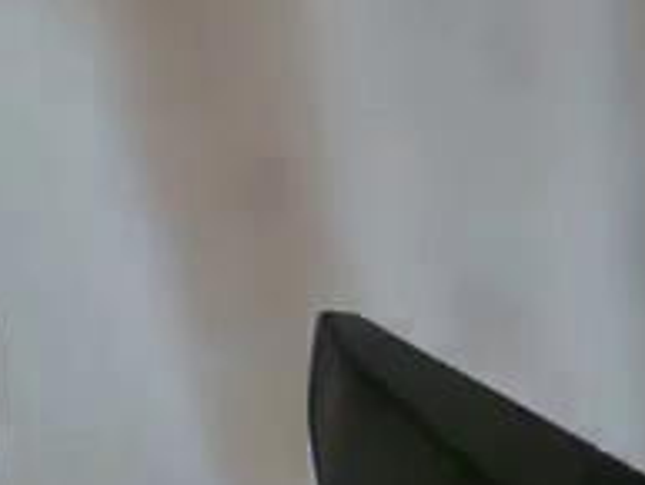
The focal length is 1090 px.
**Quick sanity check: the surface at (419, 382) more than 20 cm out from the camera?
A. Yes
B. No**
B.

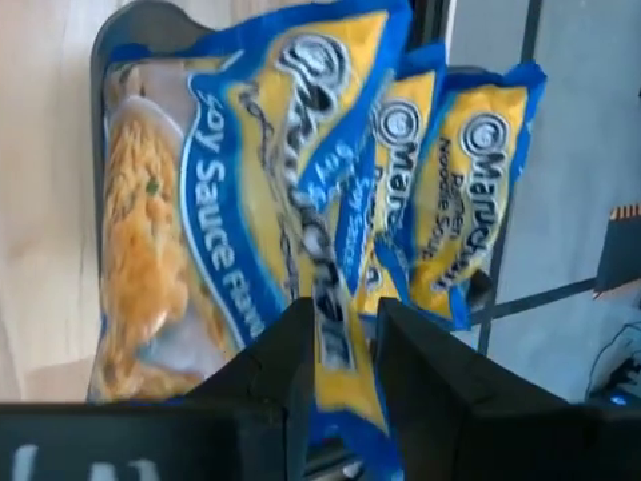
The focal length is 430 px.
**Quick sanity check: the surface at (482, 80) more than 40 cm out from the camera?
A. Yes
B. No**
B.

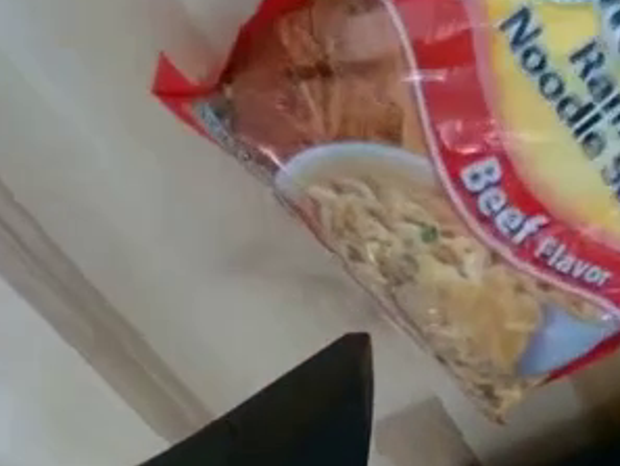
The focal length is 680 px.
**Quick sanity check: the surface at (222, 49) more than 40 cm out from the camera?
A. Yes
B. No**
B.

